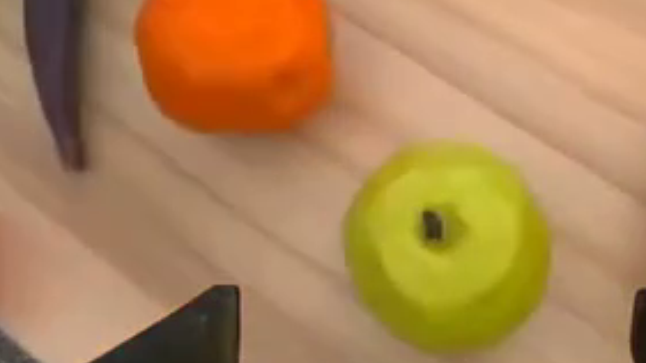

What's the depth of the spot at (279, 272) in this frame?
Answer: Roughly 307 millimetres
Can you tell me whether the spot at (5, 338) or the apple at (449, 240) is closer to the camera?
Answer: The apple at (449, 240)
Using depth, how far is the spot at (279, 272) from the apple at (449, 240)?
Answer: Roughly 95 millimetres
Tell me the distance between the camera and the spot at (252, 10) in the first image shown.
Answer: Roughly 267 millimetres
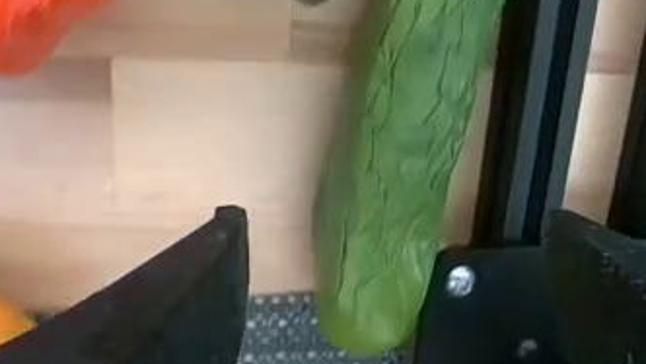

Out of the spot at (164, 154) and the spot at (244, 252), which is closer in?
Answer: The spot at (244, 252)
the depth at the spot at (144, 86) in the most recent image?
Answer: Roughly 181 millimetres
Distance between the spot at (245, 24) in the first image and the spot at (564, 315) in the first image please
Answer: Roughly 161 millimetres
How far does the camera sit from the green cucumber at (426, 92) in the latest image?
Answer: Roughly 169 millimetres
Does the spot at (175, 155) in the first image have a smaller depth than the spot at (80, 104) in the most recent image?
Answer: No
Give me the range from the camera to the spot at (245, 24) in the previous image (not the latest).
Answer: Roughly 266 millimetres
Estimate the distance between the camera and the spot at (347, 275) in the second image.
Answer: Roughly 180 millimetres
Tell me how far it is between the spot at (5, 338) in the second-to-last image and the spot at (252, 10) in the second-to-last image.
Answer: Roughly 178 millimetres
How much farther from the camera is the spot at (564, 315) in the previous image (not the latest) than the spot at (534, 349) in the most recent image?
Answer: 74 millimetres
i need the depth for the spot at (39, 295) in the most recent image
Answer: Roughly 195 millimetres
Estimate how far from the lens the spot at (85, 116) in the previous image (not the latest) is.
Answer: Roughly 343 millimetres
